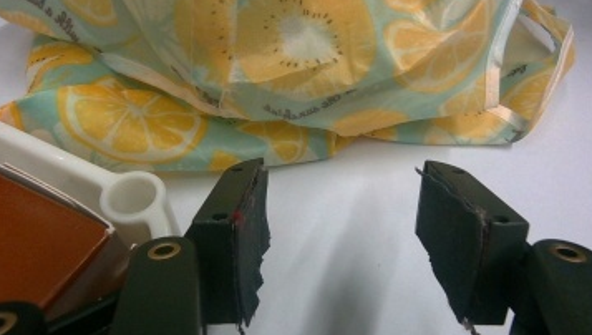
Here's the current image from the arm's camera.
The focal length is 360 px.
Query: How far is the point at column 276, row 184 from where the picture was taken? Use a full sentence.
Result: The range from the camera to the point at column 276, row 184 is 148 millimeters.
Query: Assess if the point at column 105, row 252 is at a larger distance from the camera than the point at column 559, row 224.
Result: no
Query: Please tell me the depth of the point at column 491, row 156 as seen from the camera. Use a full sentence.
Result: The estimated depth of the point at column 491, row 156 from the camera is 166 millimeters.
Query: Which is closer to where the photo was taken from, the point at column 558, row 214 or the point at column 296, row 322? Use a full sentence.
Result: When the point at column 558, row 214 and the point at column 296, row 322 are compared by distance to the camera, the closer is the point at column 296, row 322.
Query: In this photo, does the point at column 324, row 103 lie less than 300 millimeters from the point the shot was taken from?
Result: yes
Query: Estimate the distance that separates the point at column 558, row 214 and the point at column 559, row 224. Use a full sentence.
Result: Going straight from the point at column 558, row 214 to the point at column 559, row 224 covers 5 millimeters.
Query: I'd like to know the distance between the point at column 296, row 322 and the point at column 324, row 103. Use a full sentence.
Result: Measured in 3D, the distance from the point at column 296, row 322 to the point at column 324, row 103 is 75 millimeters.
